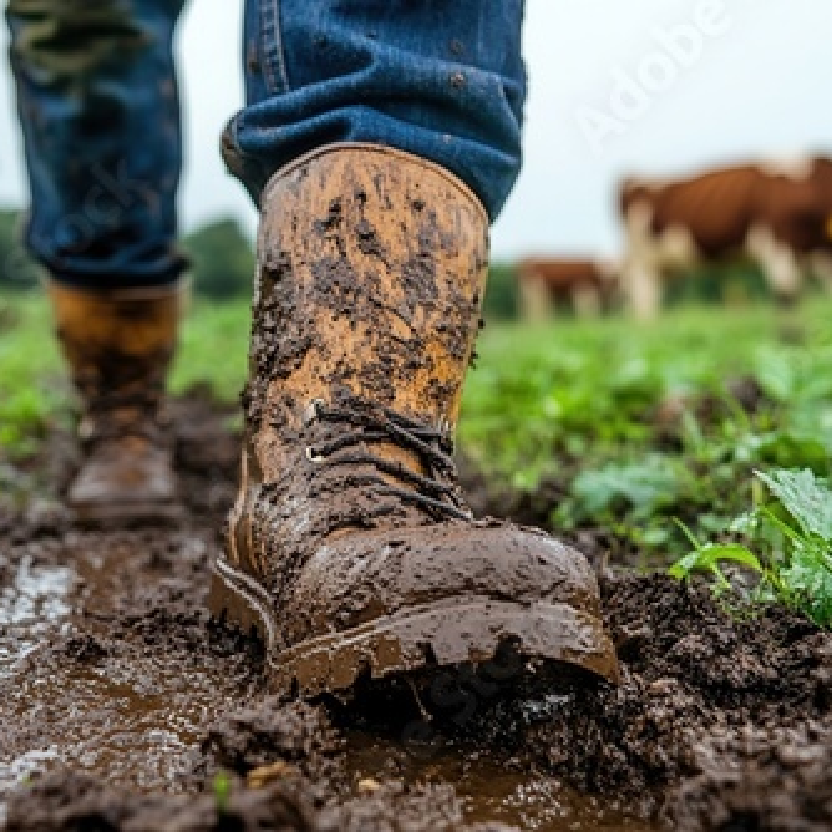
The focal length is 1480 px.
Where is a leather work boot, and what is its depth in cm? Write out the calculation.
Pixel: (379, 444)
Edge pixels: (335, 145), (409, 668)
Span in the image = sqrt((409 - 335)**2 + (668 - 145)**2) = 528 px
Real span ~ 27.5 cm
Depth = focal length * real span / span in the image = 1480 * 27.5 / 528 = 77.1 cm
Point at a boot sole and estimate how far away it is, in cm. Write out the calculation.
Pixel: (409, 638)
Edge pixels: (210, 609), (614, 648)
Span in the image = sqrt((614 - 210)**2 + (648 - 609)**2) = 406 px
Real span ~ 18.1 cm
Depth = focal length * real span / span in the image = 1480 * 18.1 / 406 = 66.0 cm
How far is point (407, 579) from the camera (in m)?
0.669
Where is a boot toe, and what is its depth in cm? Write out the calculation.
Pixel: (439, 604)
Edge pixels: (280, 621), (596, 594)
Span in the image = sqrt((596 - 280)**2 + (621 - 594)**2) = 317 px
Real span ~ 14.4 cm
Depth = focal length * real span / span in the image = 1480 * 14.4 / 317 = 67.2 cm
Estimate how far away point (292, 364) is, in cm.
79.1
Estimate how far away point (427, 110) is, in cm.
80.5
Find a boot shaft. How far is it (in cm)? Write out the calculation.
Pixel: (362, 292)
Edge pixels: (280, 474), (409, 155)
Span in the image = sqrt((409 - 280)**2 + (474 - 155)**2) = 344 px
Real span ~ 18.4 cm
Depth = focal length * real span / span in the image = 1480 * 18.4 / 344 = 79.2 cm
